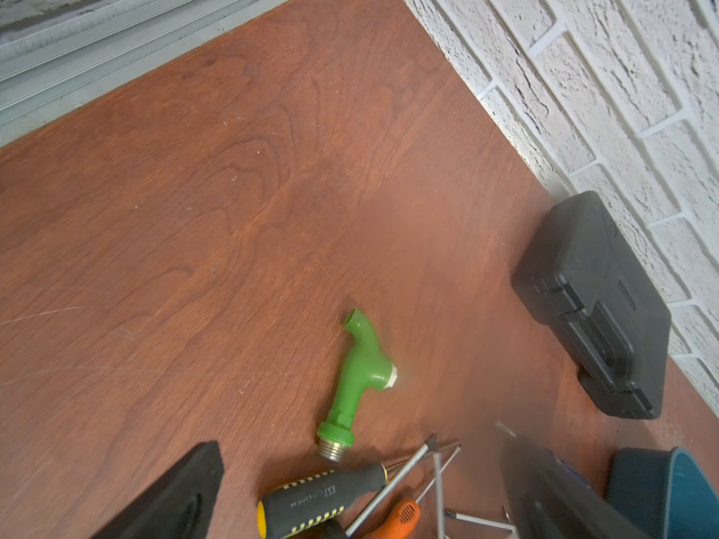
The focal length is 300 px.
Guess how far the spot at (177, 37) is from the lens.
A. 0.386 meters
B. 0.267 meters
B.
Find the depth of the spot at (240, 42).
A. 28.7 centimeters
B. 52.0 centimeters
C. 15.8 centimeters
A.
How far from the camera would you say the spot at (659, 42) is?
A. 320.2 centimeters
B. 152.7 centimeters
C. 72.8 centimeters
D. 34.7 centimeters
D.
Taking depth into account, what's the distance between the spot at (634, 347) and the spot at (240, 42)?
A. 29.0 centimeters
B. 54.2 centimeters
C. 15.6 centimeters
B.
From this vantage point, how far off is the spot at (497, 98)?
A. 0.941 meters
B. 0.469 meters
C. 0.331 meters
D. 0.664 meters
B.
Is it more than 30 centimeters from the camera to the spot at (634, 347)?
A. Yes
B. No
A.
